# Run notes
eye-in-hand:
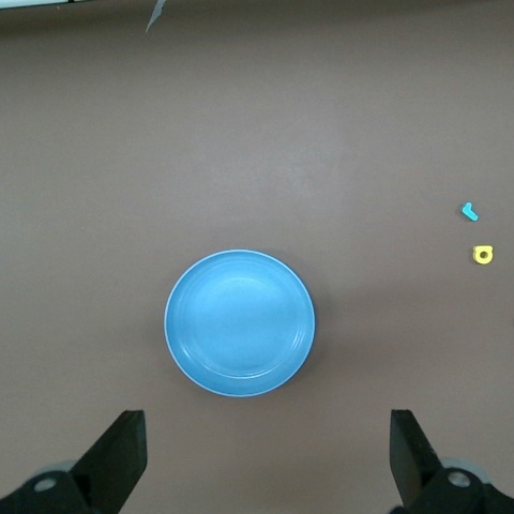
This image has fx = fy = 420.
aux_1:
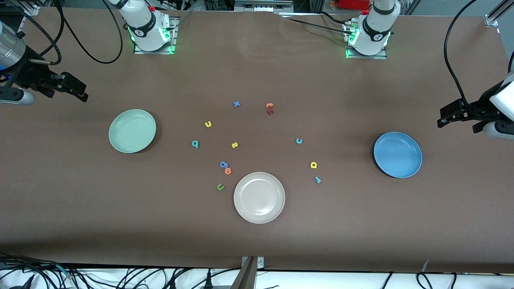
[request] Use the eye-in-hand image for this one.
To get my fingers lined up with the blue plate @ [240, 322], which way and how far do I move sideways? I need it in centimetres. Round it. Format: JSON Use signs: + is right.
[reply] {"right_cm": -7}
